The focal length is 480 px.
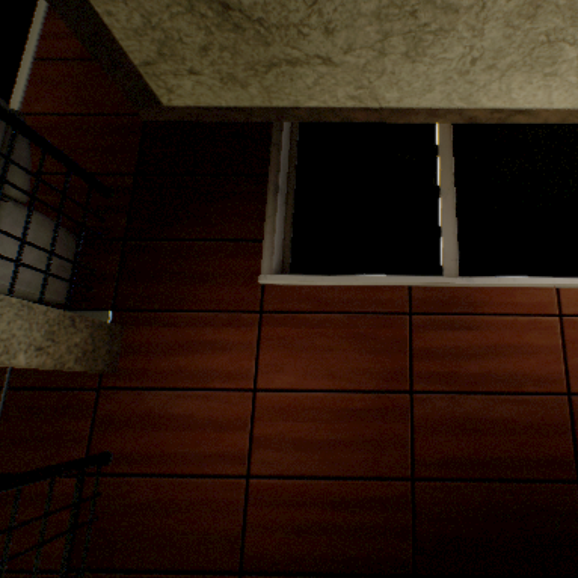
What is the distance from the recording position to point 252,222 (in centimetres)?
350

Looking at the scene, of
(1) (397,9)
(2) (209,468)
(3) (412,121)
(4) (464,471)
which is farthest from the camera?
(3) (412,121)

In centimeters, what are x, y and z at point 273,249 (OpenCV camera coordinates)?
(-8, -29, 341)

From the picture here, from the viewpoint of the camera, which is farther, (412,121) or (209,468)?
(412,121)

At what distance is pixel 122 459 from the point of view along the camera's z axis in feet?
10.9

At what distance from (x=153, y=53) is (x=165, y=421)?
90.0 inches

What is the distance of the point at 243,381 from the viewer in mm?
3288

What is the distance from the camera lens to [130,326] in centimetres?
348

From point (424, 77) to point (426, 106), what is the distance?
337mm

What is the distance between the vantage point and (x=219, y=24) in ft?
8.70

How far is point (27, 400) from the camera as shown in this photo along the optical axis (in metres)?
3.49

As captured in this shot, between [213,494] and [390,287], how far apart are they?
1664 millimetres

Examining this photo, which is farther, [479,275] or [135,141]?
[135,141]

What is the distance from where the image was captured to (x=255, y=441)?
3.20m

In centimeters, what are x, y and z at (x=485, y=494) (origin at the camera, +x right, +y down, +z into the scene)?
(119, 122, 291)

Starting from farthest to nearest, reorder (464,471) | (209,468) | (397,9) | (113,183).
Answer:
(113,183), (209,468), (464,471), (397,9)

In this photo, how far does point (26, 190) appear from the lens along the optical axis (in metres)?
2.89

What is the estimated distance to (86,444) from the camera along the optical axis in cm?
337

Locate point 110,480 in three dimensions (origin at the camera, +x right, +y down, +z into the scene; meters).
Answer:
(-1.04, 1.13, 3.30)

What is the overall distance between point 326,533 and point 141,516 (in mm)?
1111

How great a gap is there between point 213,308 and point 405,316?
1291 millimetres

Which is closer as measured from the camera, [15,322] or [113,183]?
[15,322]

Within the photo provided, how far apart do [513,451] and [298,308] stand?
5.34ft
